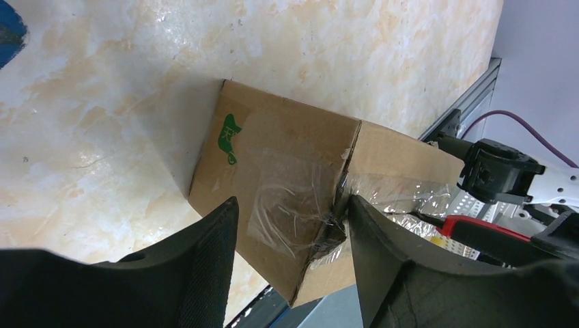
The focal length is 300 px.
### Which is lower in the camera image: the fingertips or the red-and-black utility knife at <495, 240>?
The red-and-black utility knife at <495, 240>

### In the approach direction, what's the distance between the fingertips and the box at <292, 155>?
18 mm

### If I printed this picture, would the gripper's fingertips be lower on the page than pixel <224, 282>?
No

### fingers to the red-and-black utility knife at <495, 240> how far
124 mm

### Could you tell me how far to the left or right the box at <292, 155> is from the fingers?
Left: 1 mm

